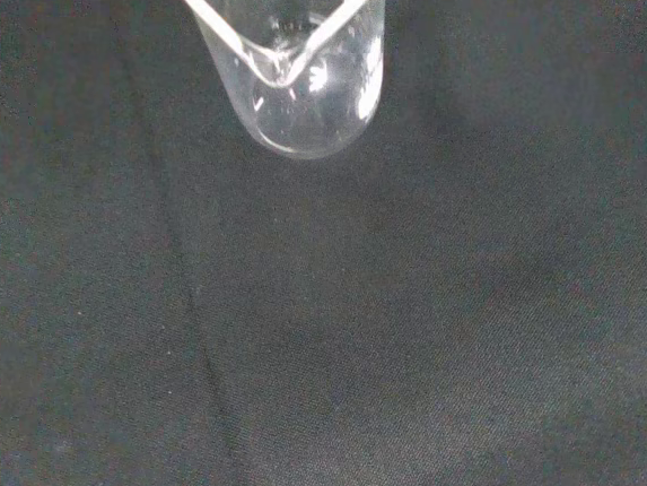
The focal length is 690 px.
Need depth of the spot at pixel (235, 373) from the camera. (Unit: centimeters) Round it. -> 22 cm
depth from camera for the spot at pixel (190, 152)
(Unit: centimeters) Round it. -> 24 cm
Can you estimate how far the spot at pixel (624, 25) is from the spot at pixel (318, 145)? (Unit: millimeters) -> 119 mm
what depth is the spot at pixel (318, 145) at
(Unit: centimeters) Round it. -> 23 cm
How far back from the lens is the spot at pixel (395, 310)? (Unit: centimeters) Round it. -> 22 cm
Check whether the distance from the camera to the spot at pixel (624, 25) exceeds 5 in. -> yes
